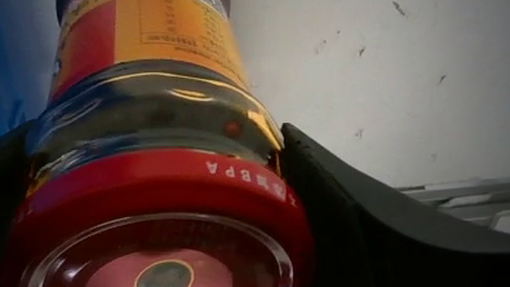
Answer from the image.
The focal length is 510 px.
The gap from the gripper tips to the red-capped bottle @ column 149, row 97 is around 4.8 cm.
